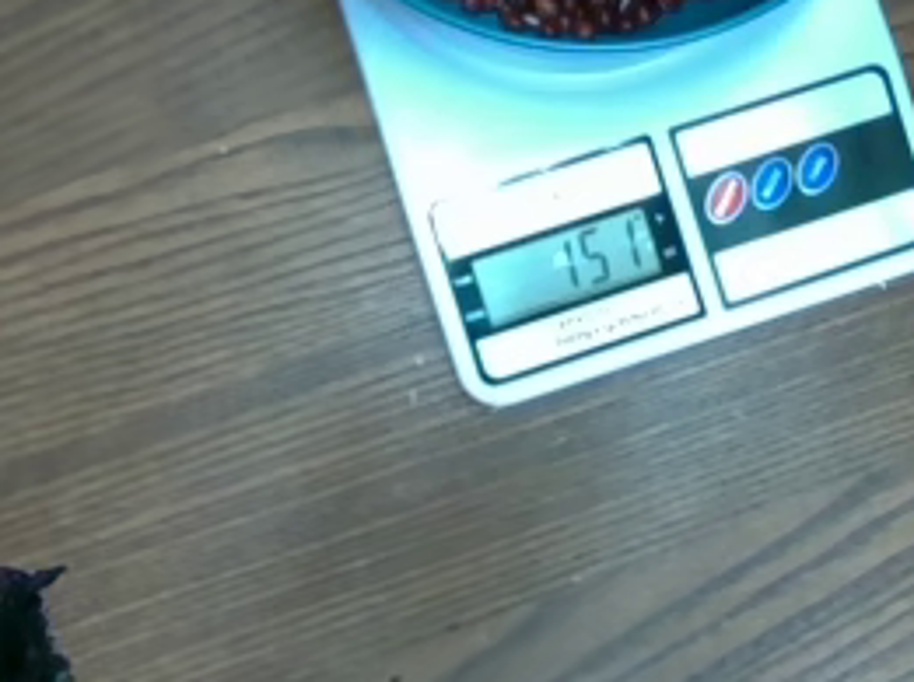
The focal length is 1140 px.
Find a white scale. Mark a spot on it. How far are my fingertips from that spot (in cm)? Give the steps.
Where the fingertips would meet: at (601, 640), depth ≈ 9.5 cm
White scale: at (667, 194), depth ≈ 33.6 cm
Forward = object depth − fingertip depth = 33.6 − 9.5 = 24.1 cm
Right of the fingertips ≈ 1.7 cm
Down from the fingertips ≈ -4.7 cm
Straight-line distance = √(forward² + right² + down²) = √(24.1² + 1.7² + (-4.7)²) = 24.6 cm
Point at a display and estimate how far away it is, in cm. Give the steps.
Location: (590, 257)
Edges: (481, 295), (654, 239)
Apparent size = √((654 − 481)² + (295 − 239)²) = 182 px
True size ≈ 5.3 cm
Distance from the camera = focal length × true size ÷ apparent size = 1140 × 5.3 ÷ 182 = 33.2 cm
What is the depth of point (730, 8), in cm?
31.2
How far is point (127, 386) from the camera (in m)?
0.34
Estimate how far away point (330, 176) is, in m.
0.35
